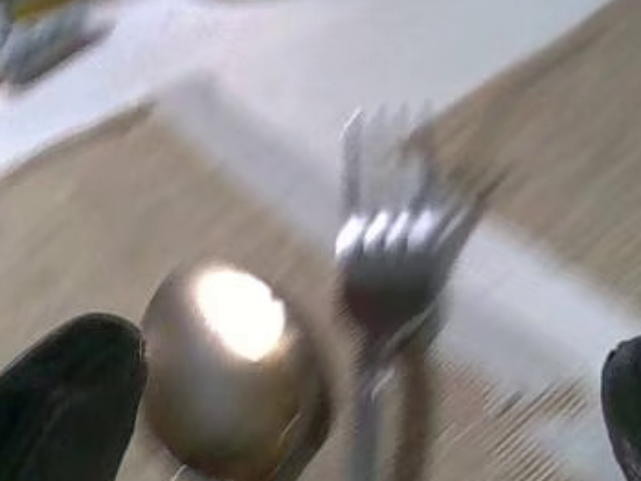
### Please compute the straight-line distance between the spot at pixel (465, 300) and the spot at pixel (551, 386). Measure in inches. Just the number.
1.2

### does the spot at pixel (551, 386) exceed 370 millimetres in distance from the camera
No.

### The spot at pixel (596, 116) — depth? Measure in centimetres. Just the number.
21.8

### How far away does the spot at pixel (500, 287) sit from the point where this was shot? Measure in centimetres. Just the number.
18.4

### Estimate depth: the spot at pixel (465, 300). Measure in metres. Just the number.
0.184

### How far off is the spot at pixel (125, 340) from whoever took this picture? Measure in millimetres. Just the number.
100

